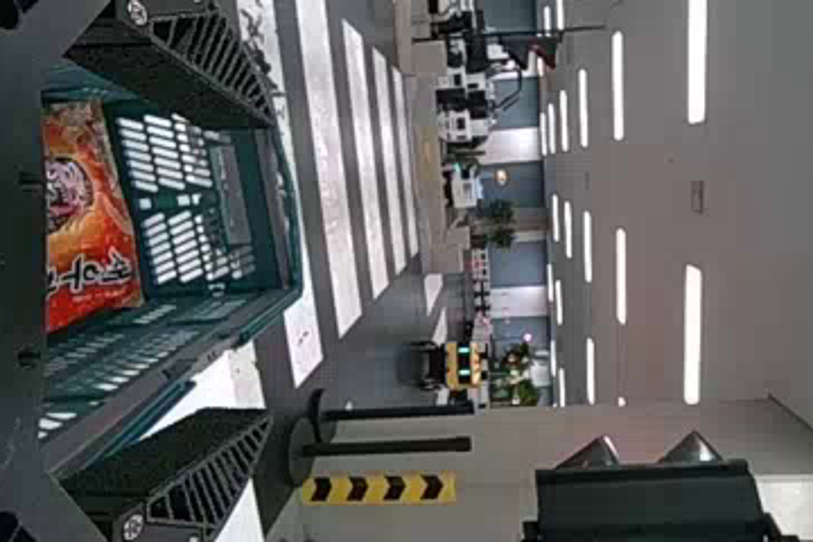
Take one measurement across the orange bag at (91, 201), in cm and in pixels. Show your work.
Real size ≈ 16.1 cm
Edges: (90, 102), (94, 310)
Apparent size = √((94 − 90)² + (310 − 102)²) = 208 px
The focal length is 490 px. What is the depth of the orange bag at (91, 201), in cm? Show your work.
Distance = focal length × real size ÷ apparent size = 490 × 16.1 ÷ 208 = 37.9 cm
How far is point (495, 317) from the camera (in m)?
12.26
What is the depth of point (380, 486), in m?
2.43
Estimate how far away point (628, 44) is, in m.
5.51
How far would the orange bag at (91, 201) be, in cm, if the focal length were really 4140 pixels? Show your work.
Distance = focal length × real size ÷ apparent size = 4140 × 16.1 ÷ 208 = 320.5 cm
